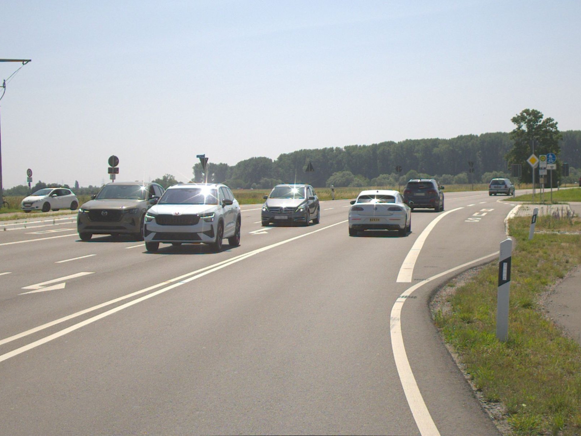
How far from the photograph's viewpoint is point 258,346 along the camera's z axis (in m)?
12.5

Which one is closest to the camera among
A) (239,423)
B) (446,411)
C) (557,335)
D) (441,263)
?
(239,423)

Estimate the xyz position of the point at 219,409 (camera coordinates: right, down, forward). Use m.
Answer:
(-0.51, 1.37, 8.95)

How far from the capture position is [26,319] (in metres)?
15.0

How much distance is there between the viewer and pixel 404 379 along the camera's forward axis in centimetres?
1026

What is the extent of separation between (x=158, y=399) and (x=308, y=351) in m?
3.08

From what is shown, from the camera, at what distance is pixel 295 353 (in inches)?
472

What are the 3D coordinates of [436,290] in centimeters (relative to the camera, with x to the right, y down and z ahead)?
(228, 113, 1943)

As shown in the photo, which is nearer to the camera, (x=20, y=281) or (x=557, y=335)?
(x=557, y=335)

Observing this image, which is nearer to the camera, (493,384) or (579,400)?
(579,400)

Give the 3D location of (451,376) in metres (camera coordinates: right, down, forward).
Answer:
(1.36, 1.33, 10.51)

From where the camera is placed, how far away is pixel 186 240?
30.2m

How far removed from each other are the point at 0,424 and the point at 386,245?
25.5 metres

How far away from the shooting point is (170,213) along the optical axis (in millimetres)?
30470

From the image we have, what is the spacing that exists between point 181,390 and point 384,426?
2.07 metres

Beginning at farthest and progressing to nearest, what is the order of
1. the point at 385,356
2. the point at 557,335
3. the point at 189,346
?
the point at 557,335 → the point at 189,346 → the point at 385,356

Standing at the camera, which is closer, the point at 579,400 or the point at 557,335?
the point at 579,400

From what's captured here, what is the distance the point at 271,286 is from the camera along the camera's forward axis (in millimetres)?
19868

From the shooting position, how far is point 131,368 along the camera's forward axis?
1085 cm

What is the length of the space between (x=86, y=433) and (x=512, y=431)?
285cm

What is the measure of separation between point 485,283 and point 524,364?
9.27 metres

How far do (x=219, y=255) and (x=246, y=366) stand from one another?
16.9m

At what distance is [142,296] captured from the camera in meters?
18.2
